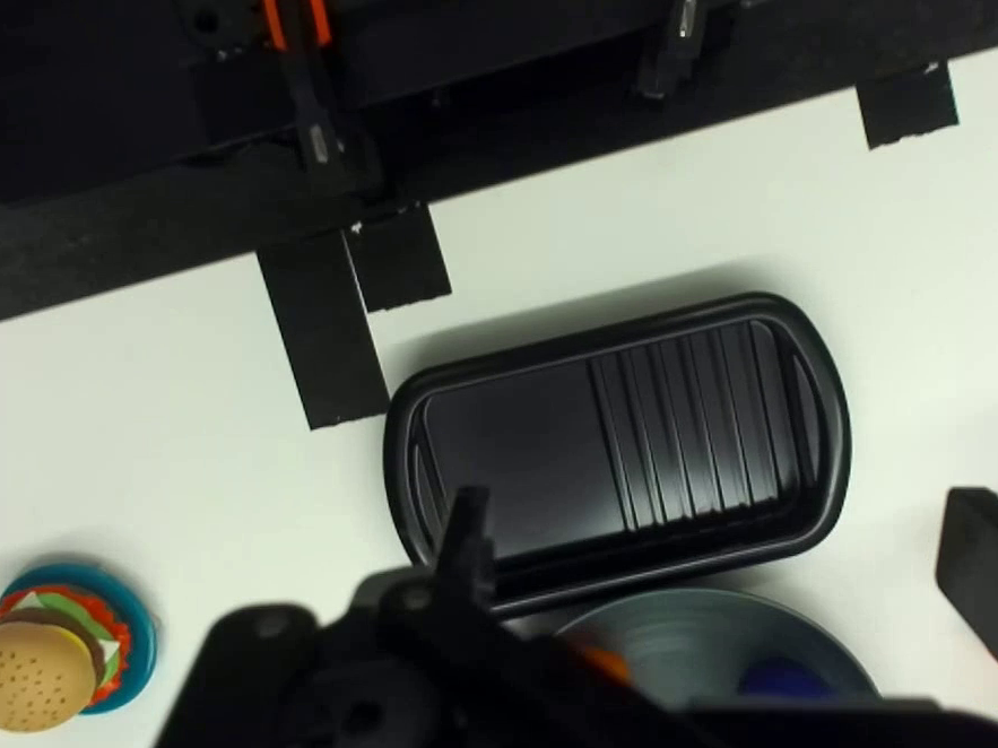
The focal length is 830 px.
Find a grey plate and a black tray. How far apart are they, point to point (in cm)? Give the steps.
Grey plate: pixel (692, 634), depth ≈ 50.4 cm
Black tray: pixel (647, 431), depth ≈ 47.5 cm
Offset across the image ≈ 12.8 cm
Depth offset = 50.4 - 47.5 = 2.9 cm
Total distance = √(offset across the image² + depth offset²) = √(12.8² + 2.9²) = 13.1 cm
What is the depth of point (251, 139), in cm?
44.0
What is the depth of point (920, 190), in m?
0.452
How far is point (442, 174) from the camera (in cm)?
52.3
